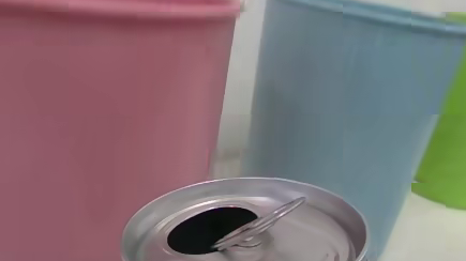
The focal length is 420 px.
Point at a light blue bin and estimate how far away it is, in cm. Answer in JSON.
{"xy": [359, 103], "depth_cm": 29.0}
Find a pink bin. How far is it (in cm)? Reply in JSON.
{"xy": [99, 98], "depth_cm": 13.7}
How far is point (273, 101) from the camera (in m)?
0.319
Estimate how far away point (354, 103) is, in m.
0.290
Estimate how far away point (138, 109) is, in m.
0.147
